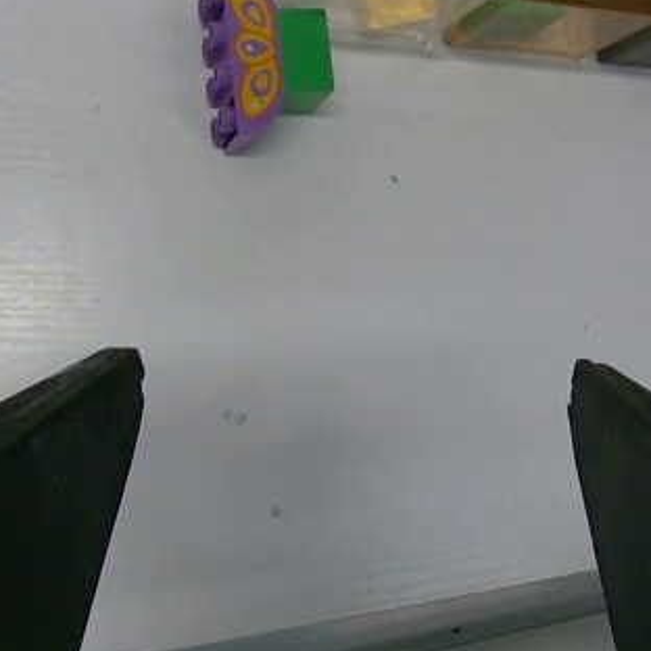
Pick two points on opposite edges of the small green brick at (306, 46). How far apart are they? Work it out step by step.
Actual size ≈ 3.8 cm
Edge pixels: (304, 9), (310, 112)
Size in the image = √((310 − 304)² + (112 − 9)²) = 103 px
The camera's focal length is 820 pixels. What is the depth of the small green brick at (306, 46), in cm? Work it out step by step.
Depth = focal length × actual size ÷ size in the image = 820 × 3.8 ÷ 103 = 30.3 cm
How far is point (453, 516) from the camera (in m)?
0.343
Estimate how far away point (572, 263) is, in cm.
37.4
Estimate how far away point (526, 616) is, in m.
0.354
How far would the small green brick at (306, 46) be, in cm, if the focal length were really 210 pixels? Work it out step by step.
Depth = focal length × actual size ÷ size in the image = 210 × 3.8 ÷ 103 = 7.7 cm
